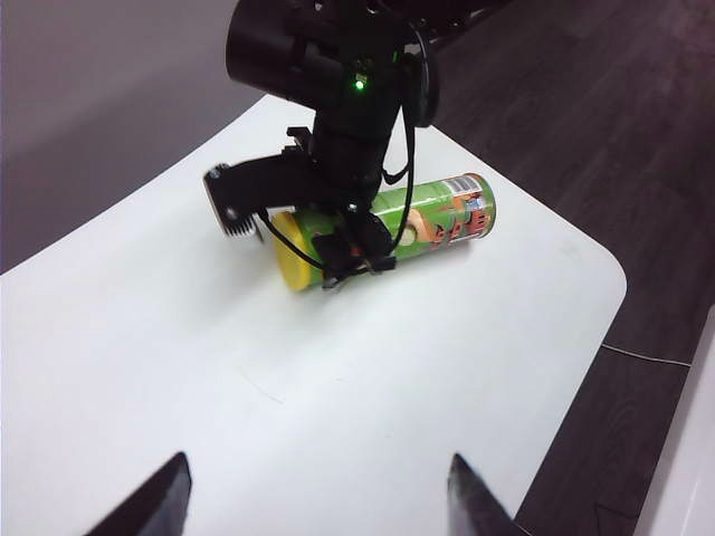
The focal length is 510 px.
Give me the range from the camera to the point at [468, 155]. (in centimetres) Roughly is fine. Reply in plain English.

Its depth is about 61 cm.

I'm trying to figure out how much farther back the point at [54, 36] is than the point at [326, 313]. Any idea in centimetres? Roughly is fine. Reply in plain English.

Close to 22 cm.

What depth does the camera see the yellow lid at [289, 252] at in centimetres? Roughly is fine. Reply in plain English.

42 cm from the camera.

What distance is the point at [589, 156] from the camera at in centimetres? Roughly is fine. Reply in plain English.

165 cm from the camera.

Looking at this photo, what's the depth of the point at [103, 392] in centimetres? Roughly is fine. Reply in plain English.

I'd estimate 38 cm.

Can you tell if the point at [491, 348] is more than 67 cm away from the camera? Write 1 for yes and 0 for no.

0

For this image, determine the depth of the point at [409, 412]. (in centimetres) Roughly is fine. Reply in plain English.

The camera is 42 cm from the point at [409, 412].

